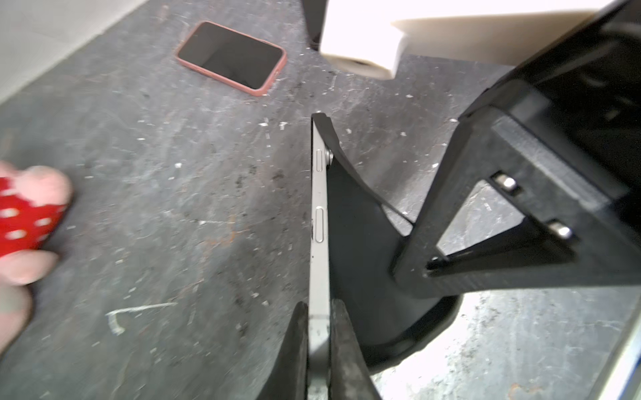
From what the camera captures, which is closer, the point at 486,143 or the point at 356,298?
the point at 486,143

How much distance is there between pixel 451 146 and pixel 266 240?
0.622ft

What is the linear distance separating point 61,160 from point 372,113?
1.306 ft

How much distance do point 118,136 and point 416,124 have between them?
14.73 inches

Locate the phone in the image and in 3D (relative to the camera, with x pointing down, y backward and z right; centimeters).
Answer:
(318, 215), at (1.0, -10.1, 0.0)

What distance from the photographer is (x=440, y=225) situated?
0.092 m

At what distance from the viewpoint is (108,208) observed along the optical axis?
25.9 centimetres

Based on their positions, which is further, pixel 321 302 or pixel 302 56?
pixel 302 56

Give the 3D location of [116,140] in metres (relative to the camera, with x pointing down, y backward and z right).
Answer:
(-0.062, -0.290, -0.263)

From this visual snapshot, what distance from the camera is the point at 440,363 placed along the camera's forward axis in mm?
186

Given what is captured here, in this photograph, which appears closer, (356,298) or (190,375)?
(356,298)

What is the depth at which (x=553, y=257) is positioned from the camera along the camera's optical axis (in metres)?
0.077

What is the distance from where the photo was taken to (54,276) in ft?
0.783

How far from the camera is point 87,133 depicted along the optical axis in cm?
29.8

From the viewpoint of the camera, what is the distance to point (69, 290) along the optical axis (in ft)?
0.763

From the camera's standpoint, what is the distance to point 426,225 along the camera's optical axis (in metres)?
0.094

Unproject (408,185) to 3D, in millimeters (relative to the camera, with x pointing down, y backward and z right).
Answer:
(-5, -236, 93)

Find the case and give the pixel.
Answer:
(361, 242)

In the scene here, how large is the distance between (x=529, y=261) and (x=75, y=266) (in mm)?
376
